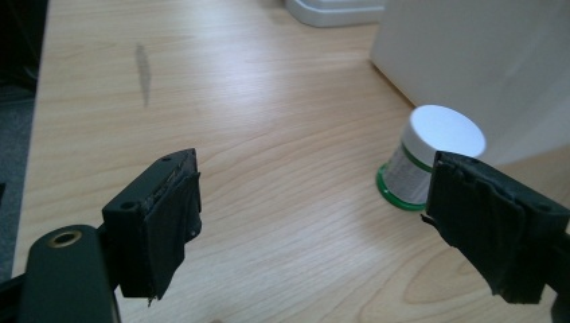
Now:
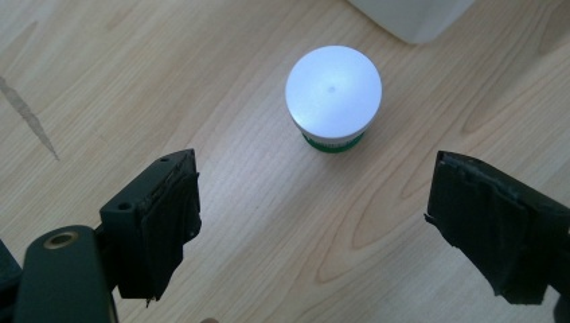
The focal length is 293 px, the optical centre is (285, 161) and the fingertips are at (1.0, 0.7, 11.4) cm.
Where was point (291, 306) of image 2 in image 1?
out of view
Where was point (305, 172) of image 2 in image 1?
[372, 213]
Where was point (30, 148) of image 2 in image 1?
[127, 89]
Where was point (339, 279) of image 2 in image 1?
out of view
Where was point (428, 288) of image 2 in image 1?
out of view
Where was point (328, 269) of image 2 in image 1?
[373, 312]
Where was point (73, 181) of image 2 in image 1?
[147, 125]
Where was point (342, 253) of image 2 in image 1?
[392, 300]
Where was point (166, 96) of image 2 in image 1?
[269, 112]
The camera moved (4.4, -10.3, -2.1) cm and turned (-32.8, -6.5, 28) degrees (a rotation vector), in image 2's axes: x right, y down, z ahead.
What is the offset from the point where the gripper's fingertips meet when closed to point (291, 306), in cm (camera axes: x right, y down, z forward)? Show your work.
Match in image 1: out of view, so can't triangulate
Depth by eye ≈ 16.7 cm
Right of the camera = (x − centre x) × depth ÷ focal length = (291 − 285) × 16.7 ÷ 293 = 0.3 cm
Down from the camera = (y − centre y) × depth ÷ focal length = (306 − 161) × 16.7 ÷ 293 = 8.3 cm
From the fingertips = (right, down, depth) − fingertips = (0.3, 8.3, 16.7) − (1.0, 0.7, 11.4) = (-0.7, 7.6, 5.3) cm
Between the fingers? no
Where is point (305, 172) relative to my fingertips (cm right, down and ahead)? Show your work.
Match in image 1: (372, 213)
Lens distortion: small
Without the rotation = (372, 213) rotated by (32.8, 6.5, -28) degrees = (393, -23)
Parallax in y = -23 − 172 = -195 px
Pixels from centre = -23 − 161 = -184 px
Depth = (focal length × move down − pixels from centre × move ahead) ÷ parallax = (293 × (-10.3) − (-184) × (-2.1)) ÷ (-195) = (-3017.9 − 386.4) ÷ (-195) = -3404.3 ÷ (-195) = 17.5 cm
Right of the camera = (x − centre x) × depth ÷ focal length = (305 − 285) × 17.5 ÷ 293 = 1.2 cm
Down from the camera = (y − centre y) × depth ÷ focal length = (172 − 161) × 17.5 ÷ 293 = 0.7 cm
From the fingertips = (right, down, depth) − fingertips = (1.2, 0.7, 17.5) − (1.0, 0.7, 11.4) = (0.2, 0.0, 6.1) cm
Between the fingers? no
